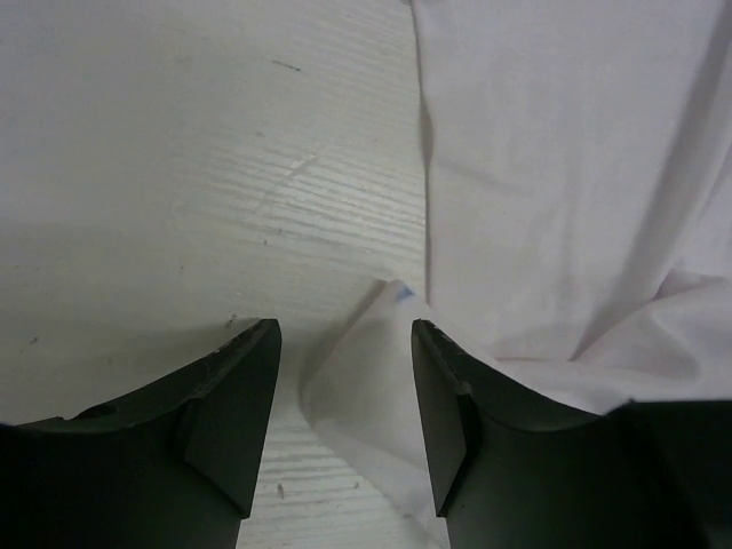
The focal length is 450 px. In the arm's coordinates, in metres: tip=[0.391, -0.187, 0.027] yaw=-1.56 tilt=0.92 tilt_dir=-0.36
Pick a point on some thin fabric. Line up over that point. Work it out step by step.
Thin fabric: at (578, 142)
Going straight down, the gripper lands at: (328, 325)
Error right in the picture ≈ 0.121 m
Error up in the picture ≈ 0.076 m
Picture right, in the arm's axes = (cos(yaw), sin(yaw)) = (cos(-1.56), sin(-1.56)) = (0.011, -1.000)
Picture up, in the arm's axes = (-sin(yaw), cos(yaw)) = (1.000, 0.011)
Move = error right × picture right + error up × picture up = 0.121 × (0.011, -1.000) + 0.076 × (1.000, 0.011) = (0.077, -0.120) m
Target = tip + move = (0.391, -0.187) + (0.077, -0.120) = (0.468, -0.307) m
Length of the move = √(0.077² + (-0.120)²) = 0.143 m
Lined up before moving (within 0.02 m)? 0.143 ≥ 0.02, so no
